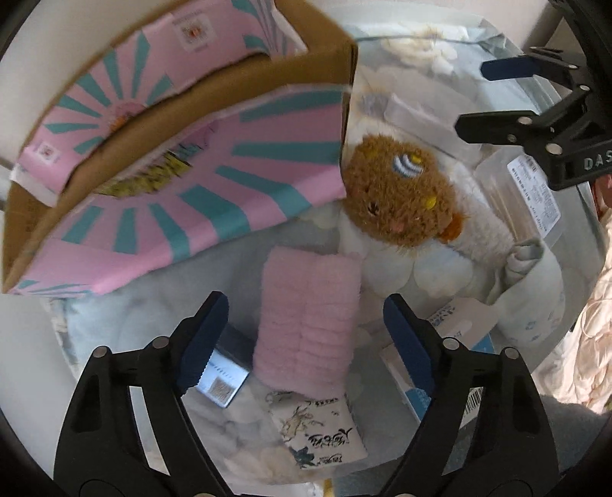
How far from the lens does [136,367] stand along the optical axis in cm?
5.9

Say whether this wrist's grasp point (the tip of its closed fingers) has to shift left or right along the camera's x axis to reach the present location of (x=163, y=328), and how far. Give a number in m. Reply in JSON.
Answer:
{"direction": "left", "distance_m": 0.105}

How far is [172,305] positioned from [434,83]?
12.06 inches

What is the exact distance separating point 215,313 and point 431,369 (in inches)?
3.46

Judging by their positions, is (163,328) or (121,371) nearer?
(121,371)

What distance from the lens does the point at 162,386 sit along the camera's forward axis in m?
0.052

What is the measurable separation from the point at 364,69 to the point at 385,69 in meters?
0.023

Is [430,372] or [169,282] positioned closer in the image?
[430,372]

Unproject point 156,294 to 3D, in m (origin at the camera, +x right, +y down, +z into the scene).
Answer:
(-0.113, 0.035, 0.151)

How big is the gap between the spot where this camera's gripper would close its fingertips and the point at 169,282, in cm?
10.4

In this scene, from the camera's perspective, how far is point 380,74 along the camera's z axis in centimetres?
18.4

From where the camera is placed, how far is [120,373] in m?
0.055

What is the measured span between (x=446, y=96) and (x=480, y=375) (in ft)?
0.775

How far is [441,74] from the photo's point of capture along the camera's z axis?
6.10 inches

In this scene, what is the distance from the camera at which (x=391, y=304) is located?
98 millimetres

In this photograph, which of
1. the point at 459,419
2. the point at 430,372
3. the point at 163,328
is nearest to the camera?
the point at 459,419

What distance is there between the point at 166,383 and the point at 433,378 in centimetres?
8.2

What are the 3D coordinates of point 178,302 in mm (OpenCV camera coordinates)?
(-92, 39, 151)

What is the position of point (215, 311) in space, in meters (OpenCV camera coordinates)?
(-0.039, 0.027, 0.096)

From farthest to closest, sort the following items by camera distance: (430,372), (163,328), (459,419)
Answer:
(163,328), (430,372), (459,419)

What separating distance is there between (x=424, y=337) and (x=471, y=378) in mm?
25

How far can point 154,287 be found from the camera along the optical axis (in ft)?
0.500

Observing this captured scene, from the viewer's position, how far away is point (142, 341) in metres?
0.141

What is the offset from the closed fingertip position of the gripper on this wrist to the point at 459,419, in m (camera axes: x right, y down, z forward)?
(0.040, 0.009, -0.092)

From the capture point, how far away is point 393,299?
0.099 metres
